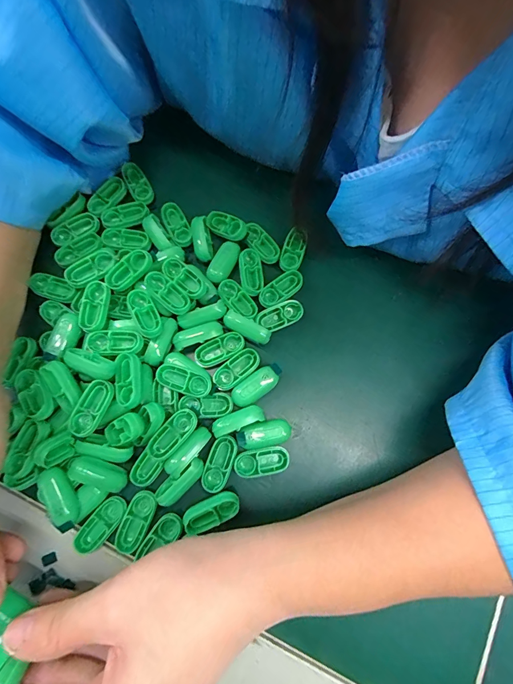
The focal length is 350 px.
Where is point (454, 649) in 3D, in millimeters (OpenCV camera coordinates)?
(115, 179, 203)

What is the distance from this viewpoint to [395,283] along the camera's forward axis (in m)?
0.25

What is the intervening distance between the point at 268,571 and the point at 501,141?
21.6 centimetres

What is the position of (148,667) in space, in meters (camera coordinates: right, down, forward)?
(-0.039, 0.116, 0.125)

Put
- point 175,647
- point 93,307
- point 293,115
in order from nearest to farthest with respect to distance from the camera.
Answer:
1. point 175,647
2. point 293,115
3. point 93,307

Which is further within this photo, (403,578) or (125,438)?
(125,438)

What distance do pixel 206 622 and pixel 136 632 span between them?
0.084 ft

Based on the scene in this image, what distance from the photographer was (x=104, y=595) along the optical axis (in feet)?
0.47

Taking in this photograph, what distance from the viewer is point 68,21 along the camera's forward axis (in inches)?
6.92

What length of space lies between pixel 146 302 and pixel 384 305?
0.546 ft

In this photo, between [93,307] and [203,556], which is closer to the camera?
[203,556]

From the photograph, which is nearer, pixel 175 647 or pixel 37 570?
pixel 175 647

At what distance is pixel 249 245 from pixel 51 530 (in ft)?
0.73

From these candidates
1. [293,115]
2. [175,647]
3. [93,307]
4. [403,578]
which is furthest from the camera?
[93,307]

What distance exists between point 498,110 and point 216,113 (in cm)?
16.0

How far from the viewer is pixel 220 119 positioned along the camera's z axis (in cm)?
23.6

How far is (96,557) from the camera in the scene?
0.678ft

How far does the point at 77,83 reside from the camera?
0.19 metres

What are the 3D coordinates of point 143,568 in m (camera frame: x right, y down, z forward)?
(-0.047, 0.094, 0.145)

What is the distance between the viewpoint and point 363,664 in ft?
0.66

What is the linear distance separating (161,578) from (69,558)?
0.342ft

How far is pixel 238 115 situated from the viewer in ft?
0.74

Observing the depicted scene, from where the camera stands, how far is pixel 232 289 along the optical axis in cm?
24.7
